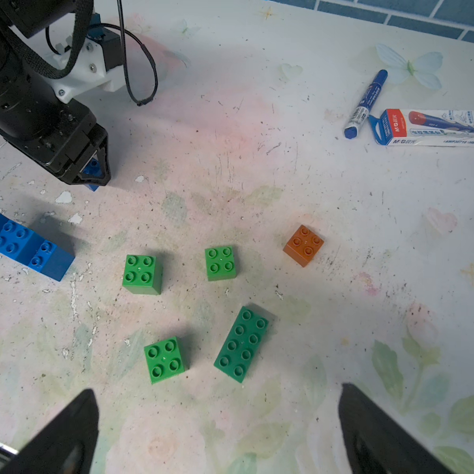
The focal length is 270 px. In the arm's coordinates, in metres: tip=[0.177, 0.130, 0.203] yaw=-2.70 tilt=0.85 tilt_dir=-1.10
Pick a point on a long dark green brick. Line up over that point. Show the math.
Long dark green brick: at (242, 344)
Going straight down, the gripper lands at: (219, 371)
Gap right in the picture ≈ 0.024 m
Gap up in the picture ≈ 0.024 m
Picture right, in the arm's axes = (cos(yaw), sin(yaw)) = (cos(-2.70), sin(-2.70)) = (-0.904, -0.427)
Picture up, in the arm's axes = (-sin(yaw), cos(yaw)) = (0.427, -0.904)
Move = gap right × picture right + gap up × picture up = 0.024 × (-0.904, -0.427) + 0.024 × (0.427, -0.904) = (-0.011, -0.032) m
Target = tip + move = (0.177, 0.130) + (-0.011, -0.032) = (0.166, 0.098) m
Length of the move = √((-0.011)² + (-0.032)²) = 0.034 m
Lined up before moving (within 0.02 m)? 0.034 ≥ 0.02, so no
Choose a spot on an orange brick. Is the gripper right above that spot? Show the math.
Orange brick: at (303, 245)
Going straight down, the gripper lands at: (219, 371)
Gap right in the picture ≈ 0.096 m
Gap up in the picture ≈ 0.123 m
Picture right, in the arm's axes = (cos(yaw), sin(yaw)) = (cos(-2.70), sin(-2.70)) = (-0.904, -0.427)
Picture up, in the arm's axes = (-sin(yaw), cos(yaw)) = (0.427, -0.904)
Move = gap right × picture right + gap up × picture up = 0.096 × (-0.904, -0.427) + 0.123 × (0.427, -0.904) = (-0.034, -0.152) m
Target = tip + move = (0.177, 0.130) + (-0.034, -0.152) = (0.143, -0.022) m
Length of the move = √((-0.034)² + (-0.152)²) = 0.156 m
Lined up (within 0.02 m)? 0.156 ≥ 0.02, so no
